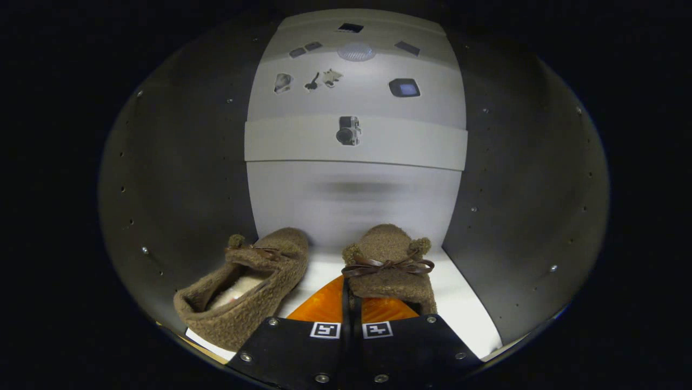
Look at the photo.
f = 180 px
Question: How much distance separates the camera from point (454, 212)? Report lengths in centimeters.
Answer: 25.2 centimeters

Question: Does the white cabinet floor at (465, 309) lie farther from the camera than point (287, 321)? Write 1 for yes and 0 for no.
Answer: 1

Question: Is it more than 10 centimeters from the camera to point (396, 101)? Write 1 for yes and 0 for no.
Answer: 1

